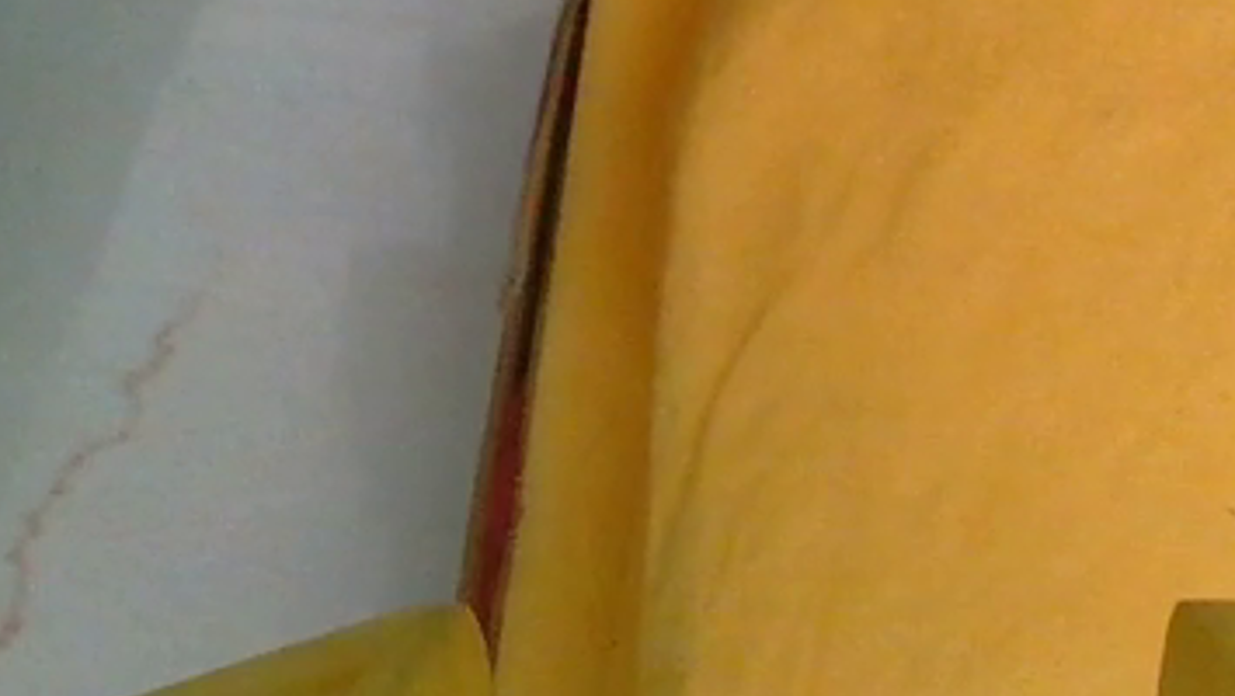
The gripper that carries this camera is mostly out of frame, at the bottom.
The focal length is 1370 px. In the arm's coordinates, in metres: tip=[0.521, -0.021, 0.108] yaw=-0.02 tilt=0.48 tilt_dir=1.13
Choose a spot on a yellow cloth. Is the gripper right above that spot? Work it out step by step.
Yellow cloth: at (1114, 158)
Where the gripper would land: (686, 431)
Gap right in the picture: about 0.041 m
Gap up in the picture: about 0.035 m
Picture right, in the arm's axes = (cos(yaw), sin(yaw)) = (cos(-0.02), sin(-0.02)) = (1.000, -0.020)
Picture up, in the arm's axes = (-sin(yaw), cos(yaw)) = (0.020, 1.000)
Move = gap right * picture right + gap up * picture up = 0.041 * (1.000, -0.020) + 0.035 * (0.020, 1.000) = (0.042, 0.034) m
New position = tip + move = (0.521, -0.021) + (0.042, 0.034) = (0.563, 0.013) m
Distance to move = sqrt(0.042^2 + 0.034^2) = 0.054 m
Lined up (within 0.02 m)? 0.054 >= 0.02, so no
